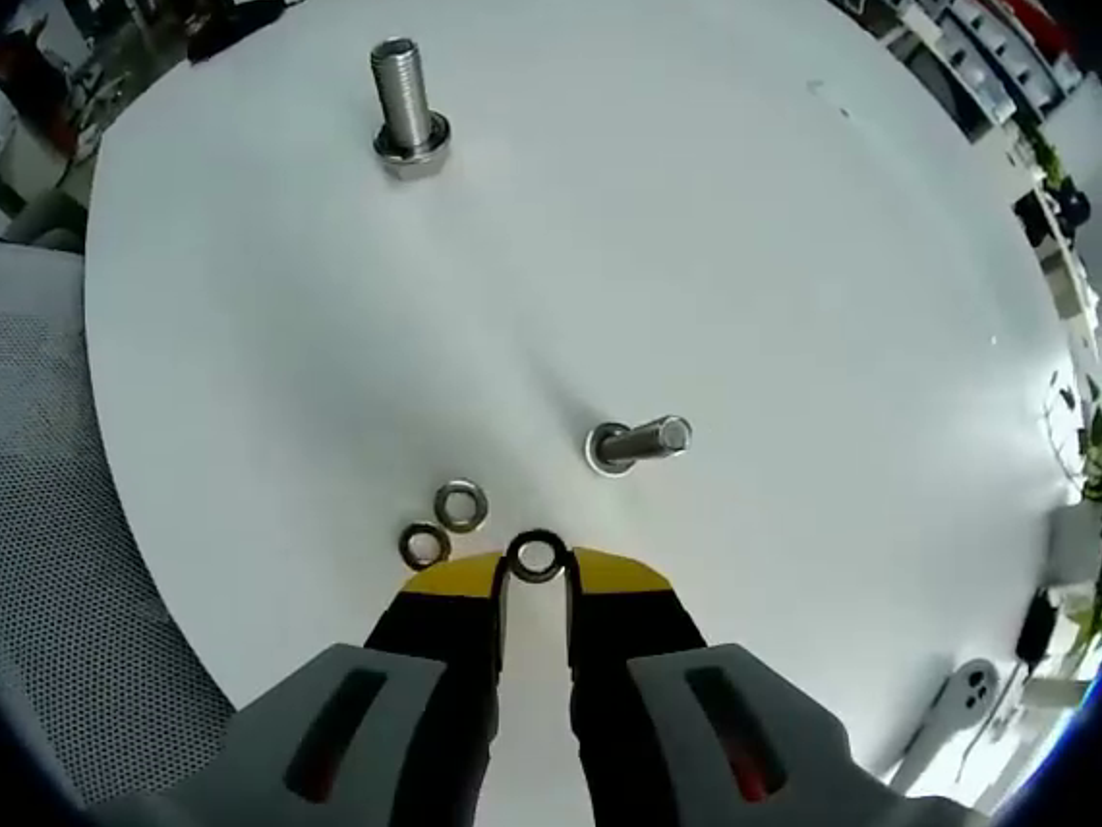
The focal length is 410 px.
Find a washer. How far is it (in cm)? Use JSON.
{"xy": [459, 487], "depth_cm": 13.8}
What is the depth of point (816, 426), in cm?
14.9
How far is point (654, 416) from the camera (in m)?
0.147
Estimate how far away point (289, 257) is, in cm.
15.7
